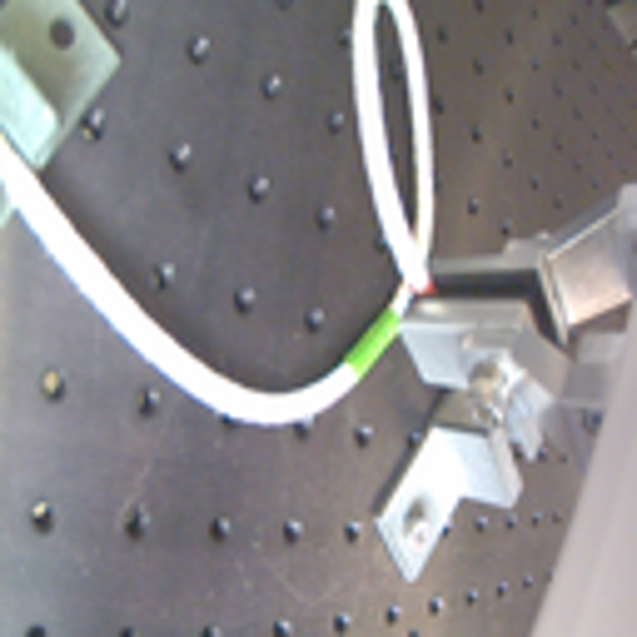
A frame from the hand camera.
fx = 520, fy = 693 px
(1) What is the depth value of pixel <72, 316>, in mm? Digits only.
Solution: 118
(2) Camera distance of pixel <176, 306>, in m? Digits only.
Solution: 0.135
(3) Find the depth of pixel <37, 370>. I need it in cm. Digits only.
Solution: 11.3
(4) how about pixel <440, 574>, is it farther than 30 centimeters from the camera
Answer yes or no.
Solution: no
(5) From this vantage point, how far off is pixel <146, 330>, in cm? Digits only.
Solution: 12.1
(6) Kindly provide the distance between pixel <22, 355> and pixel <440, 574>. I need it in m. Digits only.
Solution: 0.164
